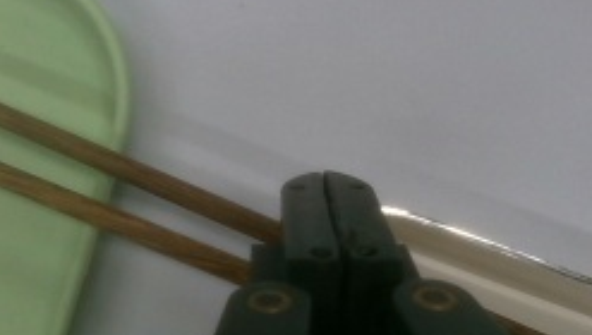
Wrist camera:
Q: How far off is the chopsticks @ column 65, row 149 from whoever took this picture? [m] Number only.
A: 0.129
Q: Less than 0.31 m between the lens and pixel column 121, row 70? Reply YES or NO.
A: YES
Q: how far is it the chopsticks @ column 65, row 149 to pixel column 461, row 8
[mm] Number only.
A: 109
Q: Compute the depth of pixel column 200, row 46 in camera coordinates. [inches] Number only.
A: 5.4
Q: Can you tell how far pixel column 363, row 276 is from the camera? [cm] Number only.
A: 7.5
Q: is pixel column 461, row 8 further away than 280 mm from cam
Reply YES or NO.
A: NO
